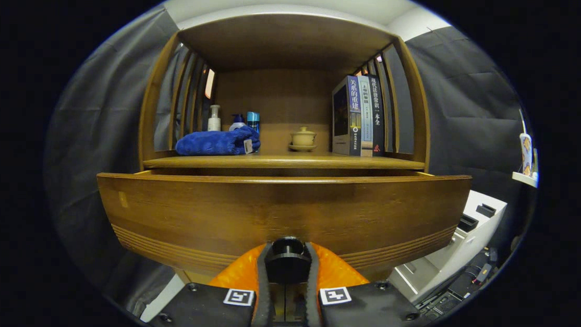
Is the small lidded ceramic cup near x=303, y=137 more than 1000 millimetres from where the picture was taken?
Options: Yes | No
No
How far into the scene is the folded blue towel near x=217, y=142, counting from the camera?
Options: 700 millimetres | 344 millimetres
344 millimetres
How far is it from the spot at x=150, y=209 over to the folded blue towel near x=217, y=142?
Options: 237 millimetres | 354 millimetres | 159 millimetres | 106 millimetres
237 millimetres
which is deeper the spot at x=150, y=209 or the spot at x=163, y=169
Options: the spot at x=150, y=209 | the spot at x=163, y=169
the spot at x=163, y=169
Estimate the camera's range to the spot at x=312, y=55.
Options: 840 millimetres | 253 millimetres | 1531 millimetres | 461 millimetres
461 millimetres
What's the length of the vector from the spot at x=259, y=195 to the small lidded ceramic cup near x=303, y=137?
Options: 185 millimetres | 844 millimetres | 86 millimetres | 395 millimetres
395 millimetres
